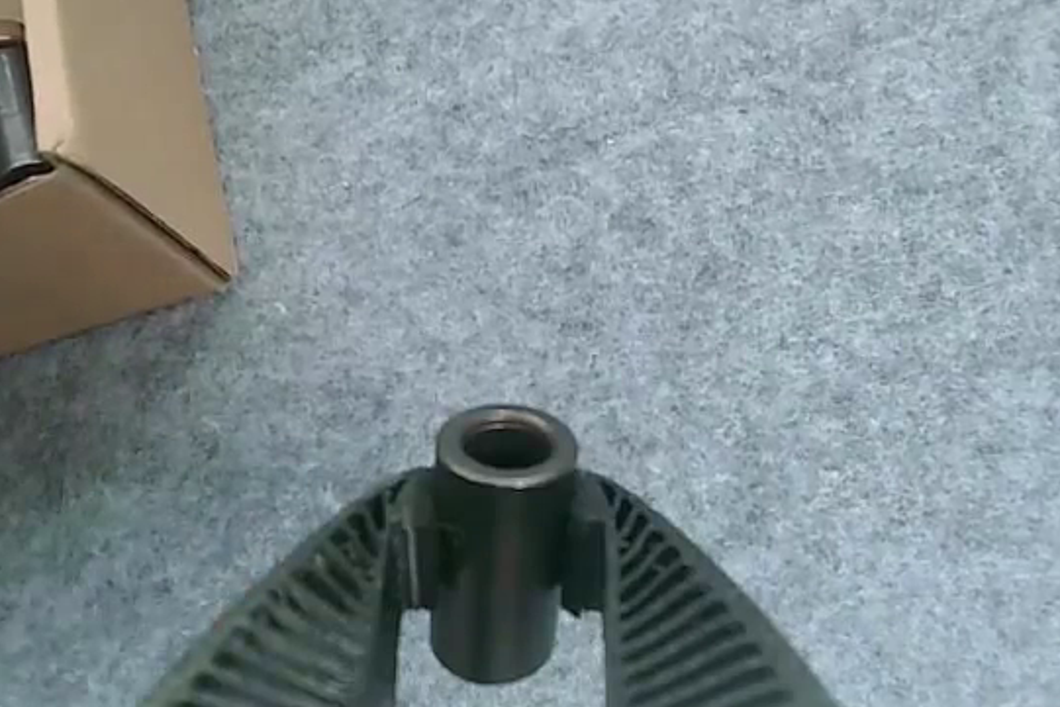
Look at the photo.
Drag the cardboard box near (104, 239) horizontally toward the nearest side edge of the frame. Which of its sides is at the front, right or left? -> left
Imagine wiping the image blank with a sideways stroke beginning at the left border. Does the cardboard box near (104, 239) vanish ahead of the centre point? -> yes
